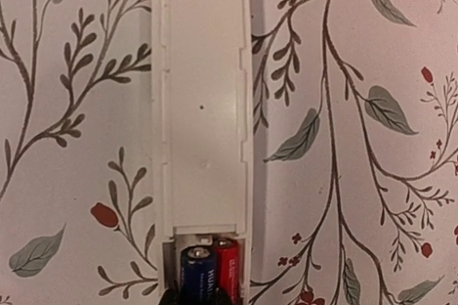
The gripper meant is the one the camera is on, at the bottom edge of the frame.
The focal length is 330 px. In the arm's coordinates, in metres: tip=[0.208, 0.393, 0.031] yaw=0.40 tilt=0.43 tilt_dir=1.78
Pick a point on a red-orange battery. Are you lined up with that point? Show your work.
Red-orange battery: pixel (227, 248)
Where the gripper would land: (195, 300)
Offset right in the picture ~ 0.010 m
Offset up in the picture ~ 0.018 m
Picture right, in the arm's axes = (cos(yaw), sin(yaw)) = (cos(0.40), sin(0.40)) = (0.921, 0.389)
Picture up, in the arm's axes = (-sin(yaw), cos(yaw)) = (-0.389, 0.921)
Move = offset right * picture right + offset up * picture up = 0.010 * (0.921, 0.389) + 0.018 * (-0.389, 0.921) = (0.002, 0.020) m
New position = tip + move = (0.208, 0.393) + (0.002, 0.020) = (0.210, 0.413) m
Length of the move = sqrt(0.002**2 + 0.020**2) = 0.02010 m
Lined up (within 0.02 m)? 0.02010 >= 0.02, so no
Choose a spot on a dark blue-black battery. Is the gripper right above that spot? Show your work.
Dark blue-black battery: pixel (196, 258)
Where the gripper would land: (195, 300)
Offset right in the picture ~ -0.001 m
Offset up in the picture ~ 0.017 m
Picture right, in the arm's axes = (cos(yaw), sin(yaw)) = (cos(0.40), sin(0.40)) = (0.921, 0.389)
Picture up, in the arm's axes = (-sin(yaw), cos(yaw)) = (-0.389, 0.921)
Move = offset right * picture right + offset up * picture up = -0.001 * (0.921, 0.389) + 0.017 * (-0.389, 0.921) = (-0.008, 0.015) m
New position = tip + move = (0.208, 0.393) + (-0.008, 0.015) = (0.200, 0.408) m
Length of the move = sqrt((-0.008)**2 + 0.015**2) = 0.017 m
Lined up (within 0.02 m)? 0.017 < 0.02, so yes
